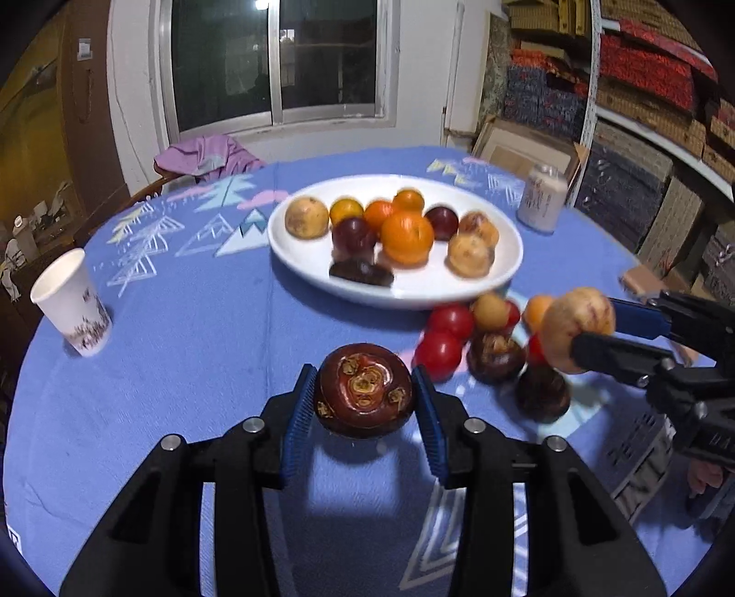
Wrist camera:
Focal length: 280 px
[request] Depth of the spot at (476, 131) from the viewer? Report lengths in centimeters. No need to be exact. Digits only.
[reply] 131
[request] Which is closer to the camera if you compare the spot at (461, 205) and the spot at (156, 199)?
[reply] spot at (461, 205)
[request] Can you tell how far the spot at (461, 471) is from the camera? Report lengths in centimeters. No need to be exact. Digits only.
[reply] 6
